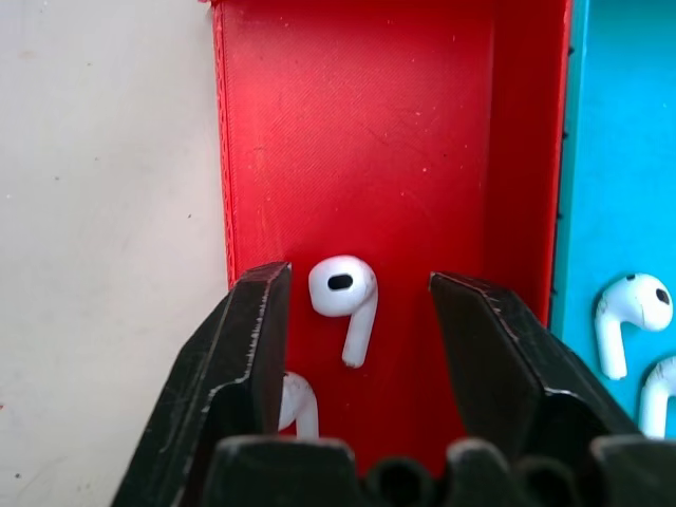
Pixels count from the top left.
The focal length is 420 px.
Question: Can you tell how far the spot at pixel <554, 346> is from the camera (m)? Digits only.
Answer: 0.066

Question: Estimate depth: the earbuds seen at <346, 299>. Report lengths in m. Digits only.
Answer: 0.101

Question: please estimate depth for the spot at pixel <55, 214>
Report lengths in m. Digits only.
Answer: 0.106

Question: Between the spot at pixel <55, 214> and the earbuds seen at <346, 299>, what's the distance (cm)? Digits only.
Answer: 7.7

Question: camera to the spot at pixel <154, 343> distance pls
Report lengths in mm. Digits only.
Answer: 111

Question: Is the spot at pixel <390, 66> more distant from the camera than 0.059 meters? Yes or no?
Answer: yes

